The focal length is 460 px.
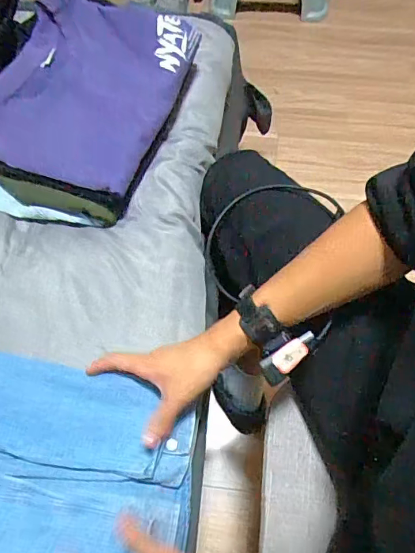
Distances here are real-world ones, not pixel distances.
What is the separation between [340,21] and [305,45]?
240 mm

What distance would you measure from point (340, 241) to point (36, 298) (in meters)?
0.404

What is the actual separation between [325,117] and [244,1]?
669 mm

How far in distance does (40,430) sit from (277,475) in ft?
0.993

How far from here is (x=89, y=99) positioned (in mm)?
673

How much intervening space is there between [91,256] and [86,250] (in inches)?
0.47

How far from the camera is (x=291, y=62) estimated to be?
1.670m

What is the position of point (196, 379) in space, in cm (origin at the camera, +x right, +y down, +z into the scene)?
(-1.2, 11.2, 48.6)

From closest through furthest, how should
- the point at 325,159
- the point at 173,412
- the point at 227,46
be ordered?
1. the point at 173,412
2. the point at 227,46
3. the point at 325,159

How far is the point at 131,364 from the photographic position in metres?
0.516

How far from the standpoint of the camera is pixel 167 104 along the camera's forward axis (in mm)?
676

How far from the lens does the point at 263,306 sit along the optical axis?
473 millimetres

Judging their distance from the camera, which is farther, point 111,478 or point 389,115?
point 389,115

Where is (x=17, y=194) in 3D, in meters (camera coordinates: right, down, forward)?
(-0.279, -0.120, 0.663)

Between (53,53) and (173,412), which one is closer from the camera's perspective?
(173,412)

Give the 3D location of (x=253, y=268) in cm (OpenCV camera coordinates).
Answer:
(6.7, -1.1, 66.0)

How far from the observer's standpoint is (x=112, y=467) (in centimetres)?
50.1

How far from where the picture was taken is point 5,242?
0.651 meters

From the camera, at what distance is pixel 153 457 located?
0.498m

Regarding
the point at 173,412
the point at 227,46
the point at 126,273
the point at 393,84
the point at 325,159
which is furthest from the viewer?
the point at 393,84

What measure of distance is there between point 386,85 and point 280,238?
1308mm

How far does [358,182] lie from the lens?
140.5 centimetres
